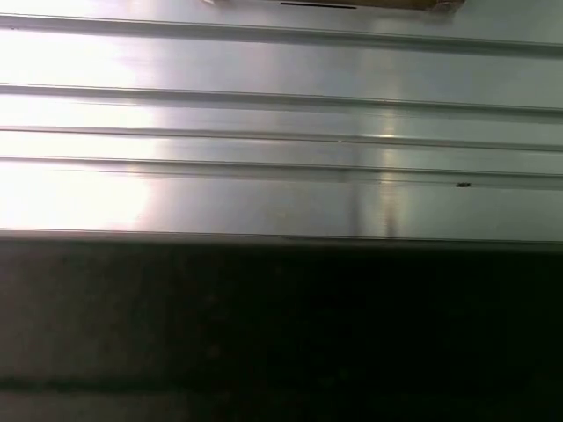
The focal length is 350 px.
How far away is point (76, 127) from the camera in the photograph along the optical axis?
197mm

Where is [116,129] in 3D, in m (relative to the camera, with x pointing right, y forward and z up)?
(-0.093, 0.198, 0.049)

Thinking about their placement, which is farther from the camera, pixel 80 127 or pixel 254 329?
pixel 80 127

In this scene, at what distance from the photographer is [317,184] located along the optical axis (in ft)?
0.675

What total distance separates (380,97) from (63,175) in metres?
0.189

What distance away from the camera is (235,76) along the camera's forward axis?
0.201 metres

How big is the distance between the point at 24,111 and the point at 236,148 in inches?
4.77

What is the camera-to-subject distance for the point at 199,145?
7.92 inches

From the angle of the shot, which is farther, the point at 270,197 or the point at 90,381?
the point at 270,197

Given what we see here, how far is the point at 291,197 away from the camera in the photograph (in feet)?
0.670

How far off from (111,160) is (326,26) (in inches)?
5.78

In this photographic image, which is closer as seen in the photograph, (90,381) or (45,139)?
(90,381)

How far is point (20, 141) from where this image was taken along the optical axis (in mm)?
195

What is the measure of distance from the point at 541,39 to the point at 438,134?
86 mm

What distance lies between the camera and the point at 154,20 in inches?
7.78

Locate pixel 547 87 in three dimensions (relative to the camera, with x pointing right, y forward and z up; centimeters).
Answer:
(16.5, 21.2, 7.8)

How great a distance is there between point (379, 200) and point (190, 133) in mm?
117

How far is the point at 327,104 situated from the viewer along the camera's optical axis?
205mm

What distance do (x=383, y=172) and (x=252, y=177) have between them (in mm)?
78

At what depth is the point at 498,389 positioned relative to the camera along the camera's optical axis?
137mm

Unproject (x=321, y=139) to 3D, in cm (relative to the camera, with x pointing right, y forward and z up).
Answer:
(2.5, 20.6, 4.4)
